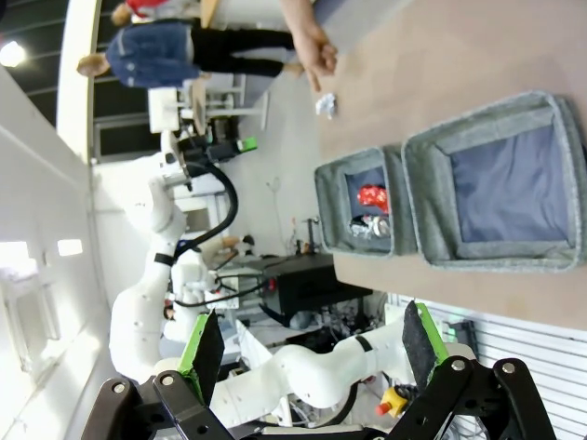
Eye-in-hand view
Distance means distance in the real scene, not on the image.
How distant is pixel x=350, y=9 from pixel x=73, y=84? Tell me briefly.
About 5.18 meters, straight-line.
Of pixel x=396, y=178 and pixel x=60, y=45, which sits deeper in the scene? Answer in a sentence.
Pixel x=60, y=45 is deeper.
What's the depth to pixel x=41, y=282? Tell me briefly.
Roughly 2.65 meters.
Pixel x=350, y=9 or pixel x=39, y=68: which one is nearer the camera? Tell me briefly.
Pixel x=350, y=9, it seems.
